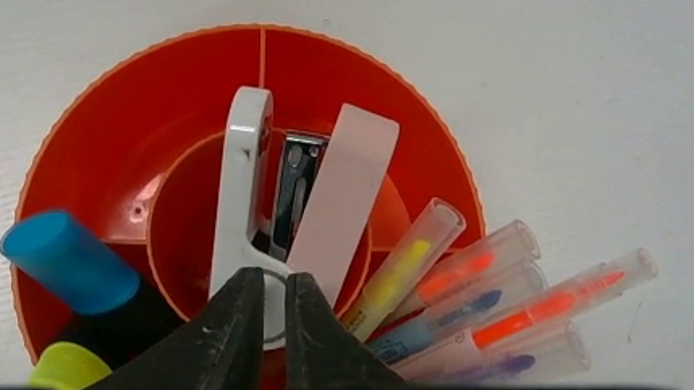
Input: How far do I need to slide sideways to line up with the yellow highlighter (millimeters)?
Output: 47 mm to the right
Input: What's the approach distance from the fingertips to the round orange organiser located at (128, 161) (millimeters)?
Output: approximately 90 mm
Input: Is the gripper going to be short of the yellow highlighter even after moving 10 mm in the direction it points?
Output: yep
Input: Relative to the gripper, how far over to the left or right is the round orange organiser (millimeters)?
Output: 60 mm to the left
